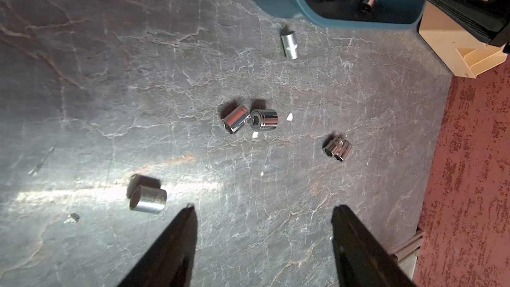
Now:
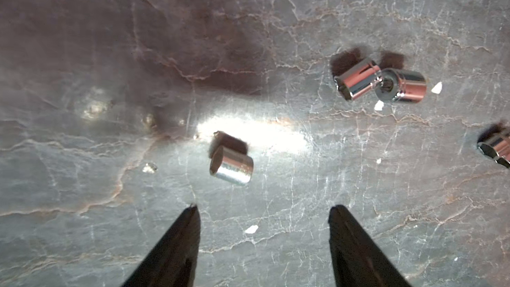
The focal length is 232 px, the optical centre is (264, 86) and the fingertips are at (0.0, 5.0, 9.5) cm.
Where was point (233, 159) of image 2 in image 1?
[150, 193]
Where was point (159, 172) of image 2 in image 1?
[81, 220]
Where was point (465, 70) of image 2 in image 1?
[304, 103]
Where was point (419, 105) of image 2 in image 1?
[281, 129]
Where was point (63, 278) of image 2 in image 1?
out of view
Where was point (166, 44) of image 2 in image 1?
[90, 113]
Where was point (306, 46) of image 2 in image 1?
[199, 102]
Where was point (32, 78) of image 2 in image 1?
out of view
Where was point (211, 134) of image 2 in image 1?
[129, 178]
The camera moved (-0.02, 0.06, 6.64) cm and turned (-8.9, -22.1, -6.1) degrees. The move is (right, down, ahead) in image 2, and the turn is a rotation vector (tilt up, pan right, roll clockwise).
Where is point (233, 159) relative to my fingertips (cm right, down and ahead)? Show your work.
Match in image 1: (150, 193)
Lens distortion: small, but non-square pixels can throw off triangulation
Estimated depth ≈ 12.3 cm
Right of the camera ≈ -1.6 cm
Down from the camera ≈ 3.6 cm
Offset = (right, down, depth) − fingertips = (-1.6, 3.6, 12.3) − (0.0, 5.0, 9.5) = (-1.6, -1.4, 2.8) cm
Between the fingers? no
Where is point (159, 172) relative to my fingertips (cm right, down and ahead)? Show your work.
Match in image 1: (81, 220)
Lens distortion: small
With the camera's turn undone = (81, 220) rotated by (8.9, 22.1, 6.1) degrees = (195, 145)
Parallax in x = 195 − 159 = 36 px
Pixels from centre = 195 − 264 = -69 px
Depth = (focal length × move right − pixels from centre × move ahead) / parallax = (232 × (-0.02) − (-69) × 6.64) / 36 = (-4.64 − (-458.16)) / 36 = 453.52 / 36 = 12.6 cm
Right of the camera ≈ -5.7 cm
Down from the camera ≈ 4.4 cm
Offset = (right, down, depth) − fingertips = (-5.7, 4.4, 12.6) − (0.0, 5.0, 9.5) = (-5.7, -0.6, 3.1) cm
Between the fingers? no
